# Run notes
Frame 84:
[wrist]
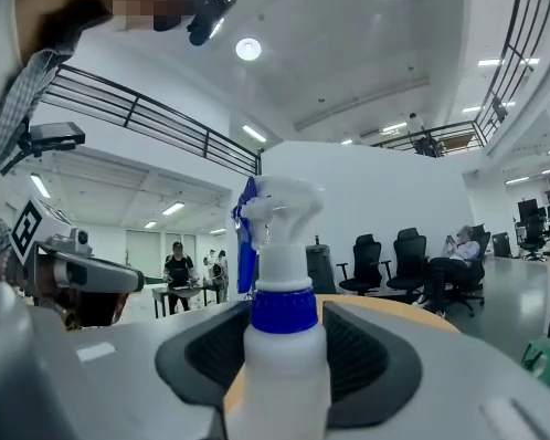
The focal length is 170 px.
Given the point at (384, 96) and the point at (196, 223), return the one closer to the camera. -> the point at (384, 96)
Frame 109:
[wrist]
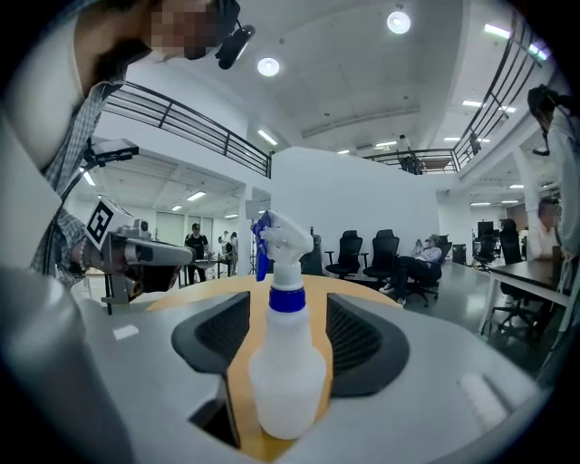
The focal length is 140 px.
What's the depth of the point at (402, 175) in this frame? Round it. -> 1.9 meters
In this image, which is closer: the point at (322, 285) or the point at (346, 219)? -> the point at (322, 285)
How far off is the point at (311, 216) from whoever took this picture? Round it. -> 2.7 meters
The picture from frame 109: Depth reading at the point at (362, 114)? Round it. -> 3.1 meters
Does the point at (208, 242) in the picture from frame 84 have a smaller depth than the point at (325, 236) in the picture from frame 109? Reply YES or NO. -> NO
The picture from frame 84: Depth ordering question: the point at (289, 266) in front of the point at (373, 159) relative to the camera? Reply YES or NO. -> YES
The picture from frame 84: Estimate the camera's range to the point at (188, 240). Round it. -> 5.9 meters
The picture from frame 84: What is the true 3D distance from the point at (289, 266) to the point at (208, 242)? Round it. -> 6.3 meters
